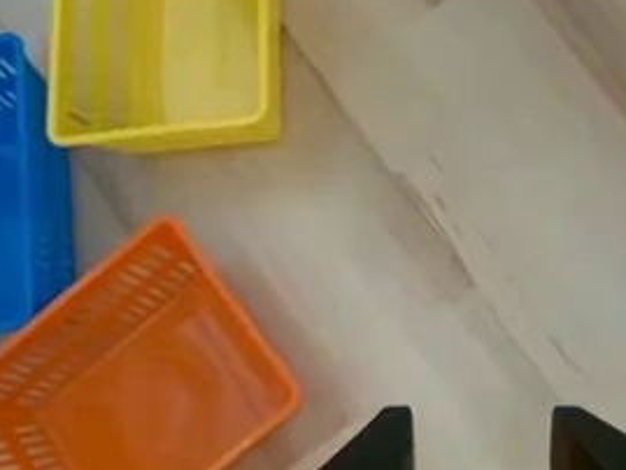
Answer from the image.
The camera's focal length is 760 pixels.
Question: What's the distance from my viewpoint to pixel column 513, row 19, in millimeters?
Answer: Approx. 406 mm

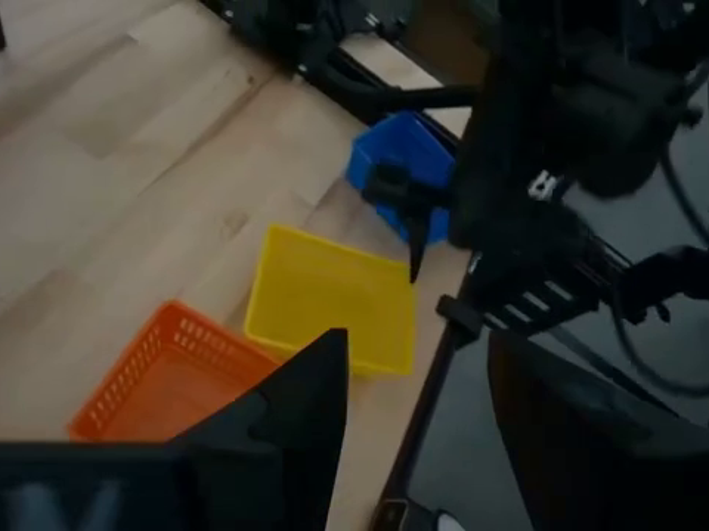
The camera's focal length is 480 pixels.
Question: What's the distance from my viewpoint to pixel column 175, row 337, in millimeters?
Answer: Approx. 394 mm

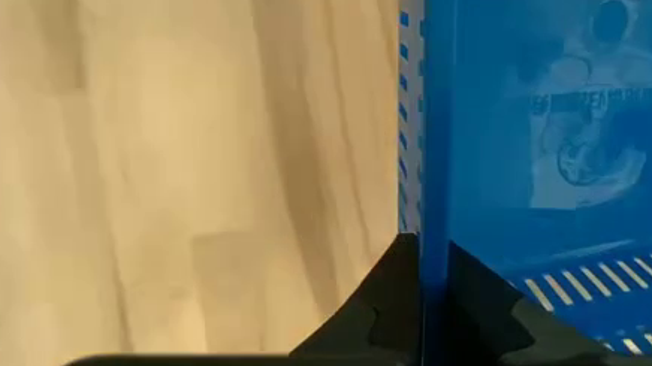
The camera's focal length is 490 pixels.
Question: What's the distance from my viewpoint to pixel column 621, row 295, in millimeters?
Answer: Approx. 194 mm

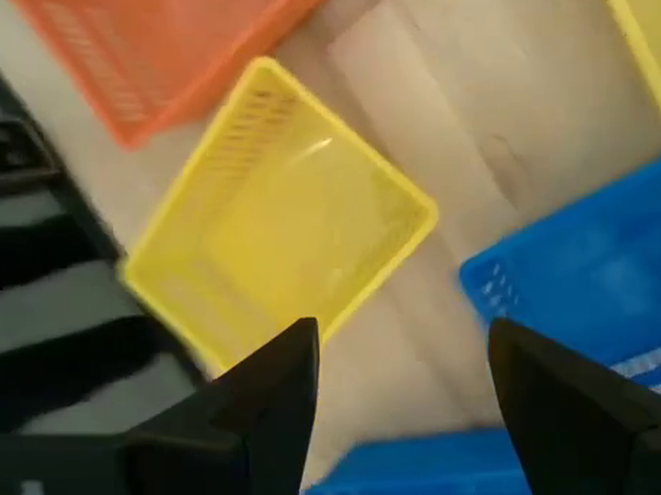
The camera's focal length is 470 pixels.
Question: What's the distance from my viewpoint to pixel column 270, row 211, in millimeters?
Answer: Approx. 302 mm

